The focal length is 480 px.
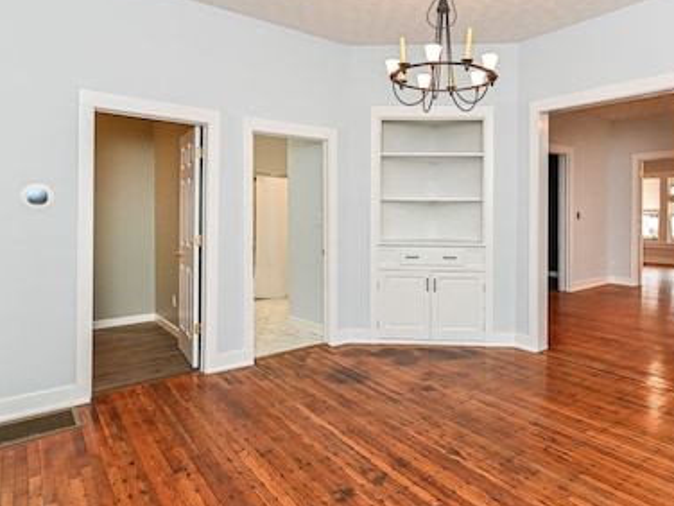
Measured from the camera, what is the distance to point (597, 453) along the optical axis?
2.56m

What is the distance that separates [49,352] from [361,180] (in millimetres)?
2739

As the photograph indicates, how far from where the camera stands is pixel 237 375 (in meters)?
4.19

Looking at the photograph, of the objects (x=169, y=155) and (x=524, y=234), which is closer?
(x=524, y=234)

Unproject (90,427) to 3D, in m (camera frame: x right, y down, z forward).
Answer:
(-1.45, 1.05, 3.40)

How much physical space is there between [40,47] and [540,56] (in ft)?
12.6

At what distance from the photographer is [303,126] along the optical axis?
4561 mm

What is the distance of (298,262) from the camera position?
223 inches

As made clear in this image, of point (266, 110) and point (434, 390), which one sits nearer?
point (434, 390)

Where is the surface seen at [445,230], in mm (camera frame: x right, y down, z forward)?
(1199, -245, 5119)

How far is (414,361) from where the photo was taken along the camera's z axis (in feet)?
14.1

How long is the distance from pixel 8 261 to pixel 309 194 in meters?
2.64

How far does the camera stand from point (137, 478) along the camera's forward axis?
275 centimetres

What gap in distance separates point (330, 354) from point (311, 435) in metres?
1.57

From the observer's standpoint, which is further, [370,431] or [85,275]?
[85,275]

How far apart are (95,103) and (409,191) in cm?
289

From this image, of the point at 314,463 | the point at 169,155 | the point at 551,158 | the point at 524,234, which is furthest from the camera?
the point at 551,158

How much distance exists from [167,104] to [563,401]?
366 centimetres

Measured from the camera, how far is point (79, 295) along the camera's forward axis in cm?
374

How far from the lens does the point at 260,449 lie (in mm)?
2942

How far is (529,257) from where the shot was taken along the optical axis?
434 centimetres

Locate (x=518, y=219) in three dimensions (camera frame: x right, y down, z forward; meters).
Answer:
(1.77, -0.32, 4.41)

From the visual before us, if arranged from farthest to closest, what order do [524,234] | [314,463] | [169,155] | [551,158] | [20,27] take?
[551,158]
[169,155]
[524,234]
[20,27]
[314,463]
